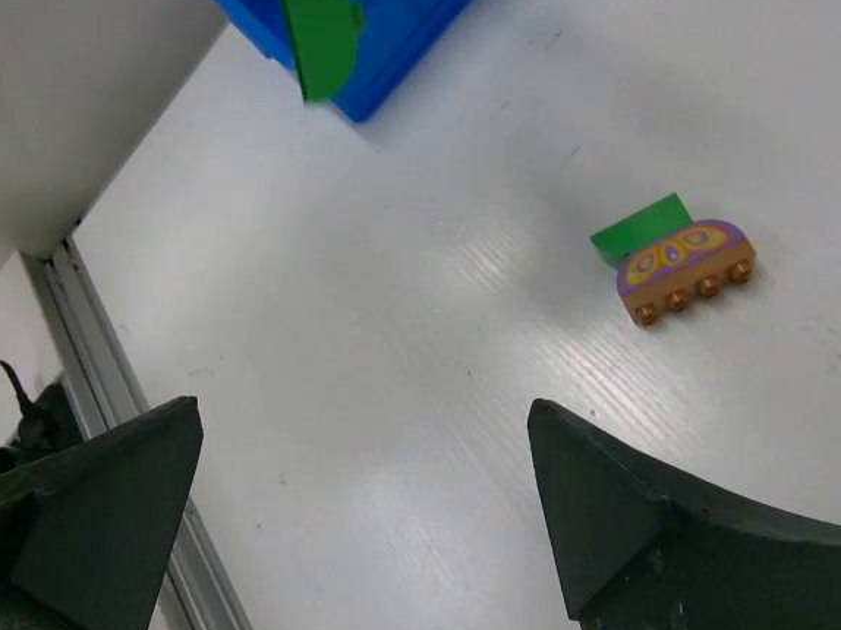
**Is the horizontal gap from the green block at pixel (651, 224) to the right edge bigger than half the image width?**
no

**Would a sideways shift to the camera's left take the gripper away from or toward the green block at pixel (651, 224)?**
away from

